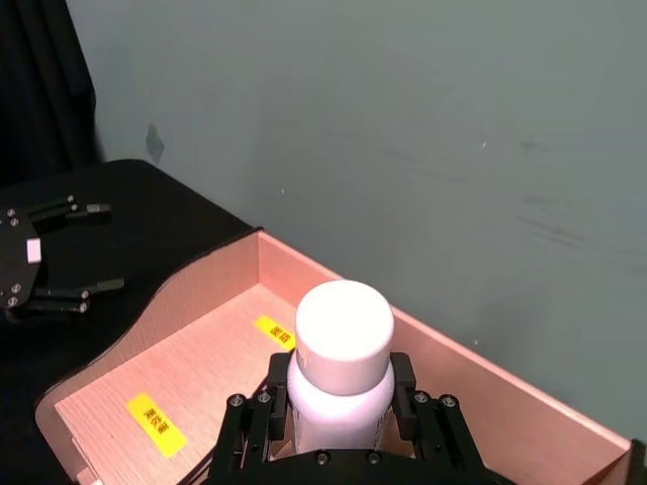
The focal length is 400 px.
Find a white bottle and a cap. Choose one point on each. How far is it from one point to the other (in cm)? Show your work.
White bottle: at (340, 371), depth ≈ 12.4 cm
Cap: at (345, 317), depth ≈ 13.2 cm
Offset across the image ≈ 1.5 cm
Depth offset = 13.2 − 12.4 = 0.8 cm
Distance = √(offset across the image² + depth offset²) = √(1.5² + 0.8²) = 1.7 cm
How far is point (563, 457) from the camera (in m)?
0.214
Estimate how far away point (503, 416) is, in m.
0.231
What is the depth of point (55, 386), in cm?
24.3
